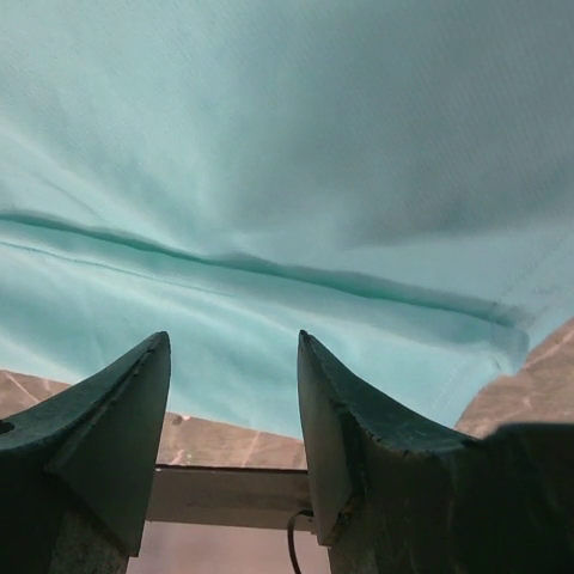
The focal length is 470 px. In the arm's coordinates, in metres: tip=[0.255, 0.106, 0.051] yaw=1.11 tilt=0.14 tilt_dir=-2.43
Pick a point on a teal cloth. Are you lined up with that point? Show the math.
Teal cloth: at (384, 178)
Going straight down, the gripper lands at: (249, 256)
Gap right in the picture ≈ 0.043 m
Gap up in the picture ≈ 0.038 m
Picture right, in the arm's axes = (cos(yaw), sin(yaw)) = (cos(1.11), sin(1.11)) = (0.445, 0.896)
Picture up, in the arm's axes = (-sin(yaw), cos(yaw)) = (-0.896, 0.445)
Move = gap right · picture right + gap up · picture up = 0.043 · (0.445, 0.896) + 0.038 · (-0.896, 0.445) = (-0.015, 0.055) m
Target = tip + move = (0.255, 0.106) + (-0.015, 0.055) = (0.240, 0.161) m
Distance to move = √((-0.015)² + 0.055²) = 0.057 m
Lined up (within 0.02 m)? 0.057 ≥ 0.02, so no
